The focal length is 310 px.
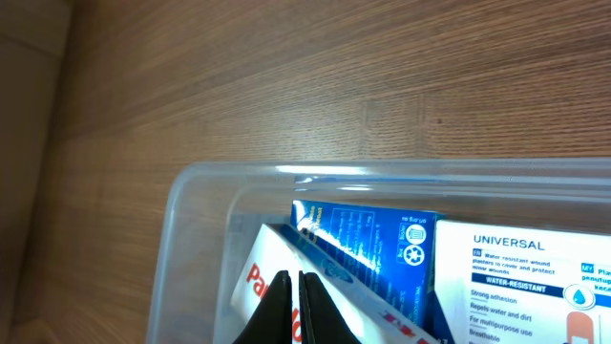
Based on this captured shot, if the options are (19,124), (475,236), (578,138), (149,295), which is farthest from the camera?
(19,124)

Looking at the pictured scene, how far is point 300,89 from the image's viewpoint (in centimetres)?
24.5

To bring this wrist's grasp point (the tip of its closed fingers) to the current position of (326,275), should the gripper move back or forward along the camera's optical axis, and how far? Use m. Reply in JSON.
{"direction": "forward", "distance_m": 0.040}

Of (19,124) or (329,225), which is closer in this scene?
(329,225)

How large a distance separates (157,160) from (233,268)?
0.225 m

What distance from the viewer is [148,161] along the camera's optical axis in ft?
1.159

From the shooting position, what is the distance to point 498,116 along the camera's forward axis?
16.3cm

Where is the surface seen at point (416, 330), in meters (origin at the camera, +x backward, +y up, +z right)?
(-0.123, -0.064, 0.046)

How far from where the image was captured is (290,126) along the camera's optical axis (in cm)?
24.3

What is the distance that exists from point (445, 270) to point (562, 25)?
0.453ft

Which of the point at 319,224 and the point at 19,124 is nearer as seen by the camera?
the point at 319,224

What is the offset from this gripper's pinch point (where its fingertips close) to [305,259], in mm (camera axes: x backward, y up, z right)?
(-47, -6, 2)

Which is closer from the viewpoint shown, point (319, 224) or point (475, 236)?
point (475, 236)

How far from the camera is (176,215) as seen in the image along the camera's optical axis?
0.149m

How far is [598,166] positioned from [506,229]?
6.3 cm

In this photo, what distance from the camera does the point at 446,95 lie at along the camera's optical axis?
0.180 m

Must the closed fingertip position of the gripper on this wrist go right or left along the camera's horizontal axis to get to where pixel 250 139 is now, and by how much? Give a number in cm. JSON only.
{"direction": "left", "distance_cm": 4.4}

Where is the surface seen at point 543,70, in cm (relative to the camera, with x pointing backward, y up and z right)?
(-15.6, 5.1, 12.3)

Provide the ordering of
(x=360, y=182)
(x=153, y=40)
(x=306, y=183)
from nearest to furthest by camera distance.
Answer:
1. (x=360, y=182)
2. (x=306, y=183)
3. (x=153, y=40)

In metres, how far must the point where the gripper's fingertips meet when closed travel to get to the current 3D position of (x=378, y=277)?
0.067

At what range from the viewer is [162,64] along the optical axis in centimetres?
37.5

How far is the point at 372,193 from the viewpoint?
19.6cm

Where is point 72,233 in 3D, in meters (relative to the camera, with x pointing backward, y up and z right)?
(-0.443, -0.091, -0.333)

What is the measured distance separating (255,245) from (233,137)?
0.466 ft

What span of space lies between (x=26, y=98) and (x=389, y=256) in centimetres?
71.1

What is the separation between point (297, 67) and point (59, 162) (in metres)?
0.492

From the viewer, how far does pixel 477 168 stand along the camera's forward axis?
0.165 metres
